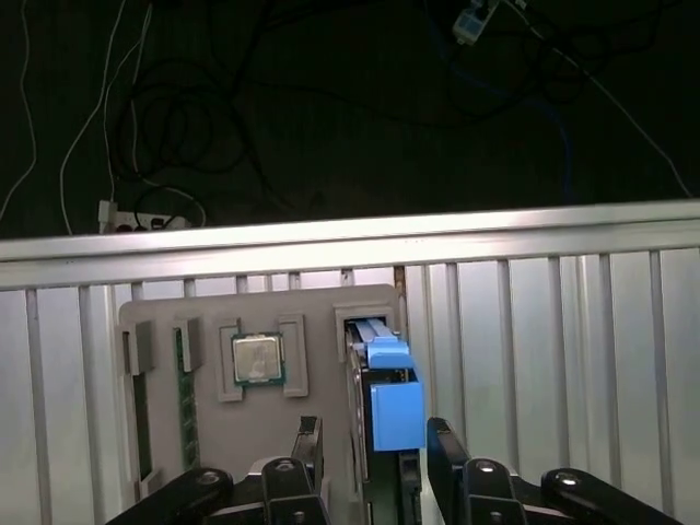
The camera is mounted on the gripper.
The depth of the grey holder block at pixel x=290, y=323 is 31 cm.
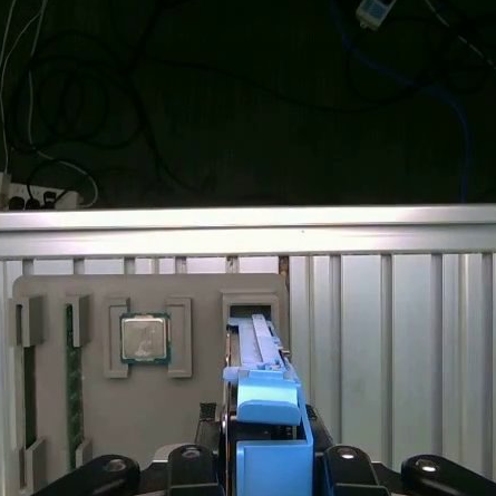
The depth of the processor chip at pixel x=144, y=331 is 32 cm.
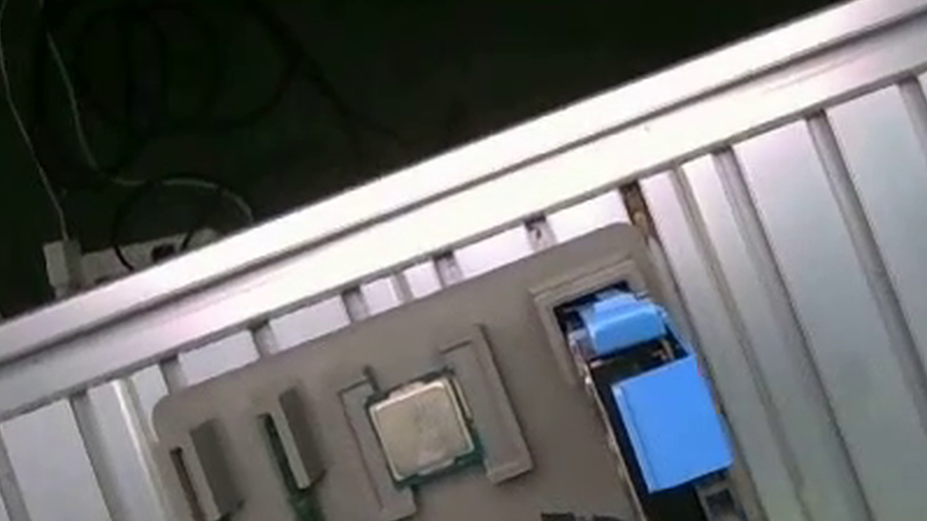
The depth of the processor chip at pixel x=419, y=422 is 35 cm.
